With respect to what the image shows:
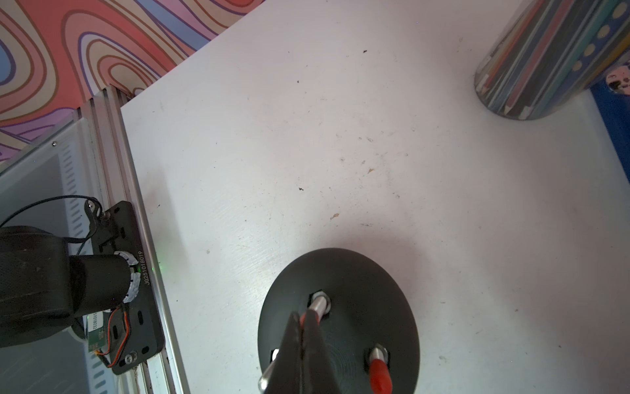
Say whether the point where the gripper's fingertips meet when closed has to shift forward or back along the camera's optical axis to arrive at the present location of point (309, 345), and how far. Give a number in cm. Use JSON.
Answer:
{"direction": "back", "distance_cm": 2.3}

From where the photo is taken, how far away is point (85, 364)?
28.7cm

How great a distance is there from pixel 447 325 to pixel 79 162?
0.560 m

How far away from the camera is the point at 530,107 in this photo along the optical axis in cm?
21.3

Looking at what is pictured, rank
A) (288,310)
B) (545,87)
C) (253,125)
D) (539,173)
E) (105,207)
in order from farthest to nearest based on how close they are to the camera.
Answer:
1. (105,207)
2. (253,125)
3. (539,173)
4. (545,87)
5. (288,310)

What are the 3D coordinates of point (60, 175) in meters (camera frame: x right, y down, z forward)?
(-0.412, -0.033, 0.372)

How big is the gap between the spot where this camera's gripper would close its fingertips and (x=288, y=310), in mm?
51

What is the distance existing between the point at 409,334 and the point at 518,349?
0.141 m

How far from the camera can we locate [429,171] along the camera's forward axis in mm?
241

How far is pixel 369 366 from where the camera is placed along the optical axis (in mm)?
110

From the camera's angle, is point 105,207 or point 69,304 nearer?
point 69,304

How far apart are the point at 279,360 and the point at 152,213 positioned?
0.323 m

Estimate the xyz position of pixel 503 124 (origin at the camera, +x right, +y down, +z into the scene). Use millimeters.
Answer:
(213, -71, 235)

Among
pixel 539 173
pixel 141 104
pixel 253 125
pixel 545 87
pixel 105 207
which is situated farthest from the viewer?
pixel 141 104

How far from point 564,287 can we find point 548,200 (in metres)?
0.074

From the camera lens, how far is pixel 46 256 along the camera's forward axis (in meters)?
0.201

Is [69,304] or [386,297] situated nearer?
[386,297]

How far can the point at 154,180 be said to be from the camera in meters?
0.325

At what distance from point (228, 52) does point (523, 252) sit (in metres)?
0.437

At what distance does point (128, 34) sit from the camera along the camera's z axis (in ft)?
1.149

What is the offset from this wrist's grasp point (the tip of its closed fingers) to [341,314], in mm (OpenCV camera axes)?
(21, 12, 31)

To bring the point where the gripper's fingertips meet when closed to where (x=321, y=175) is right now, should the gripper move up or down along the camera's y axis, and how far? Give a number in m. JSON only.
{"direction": "up", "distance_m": 0.074}

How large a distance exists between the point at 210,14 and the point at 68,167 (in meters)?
0.341

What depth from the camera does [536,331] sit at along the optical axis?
19.5cm

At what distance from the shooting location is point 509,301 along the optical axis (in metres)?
0.203

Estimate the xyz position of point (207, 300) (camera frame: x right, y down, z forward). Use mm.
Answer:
(-118, 118, 268)
